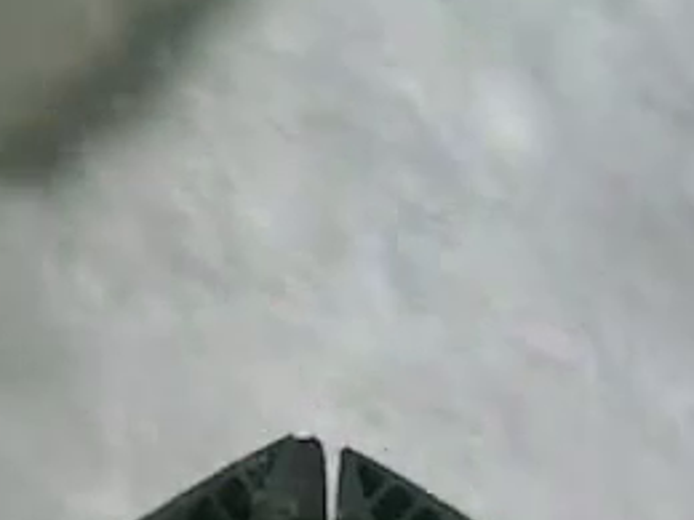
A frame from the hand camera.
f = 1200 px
- How far do you reckon pixel [238, 241] is from pixel [260, 380]?
[A] 2 in
[B] 1 in
- B
- Estimate the distance between the camera and pixel [399, 217].
[A] 9 in
[B] 15 in
- A
- How much distance lies between pixel [172, 148] and pixel [431, 313], point to point?
[A] 2 in
[B] 1 in
- A
- Does pixel [652, 17] sit beyond the 20 in mark from the camera?
[A] Yes
[B] No
- B
- how far between pixel [164, 148] and pixel [399, 217]
[A] 2 in
[B] 3 in
- A
- If I'm looking through this camera, how far away is pixel [172, 148]?
[A] 17 in
[B] 9 in
[C] 35 in
[D] 4 in
- B
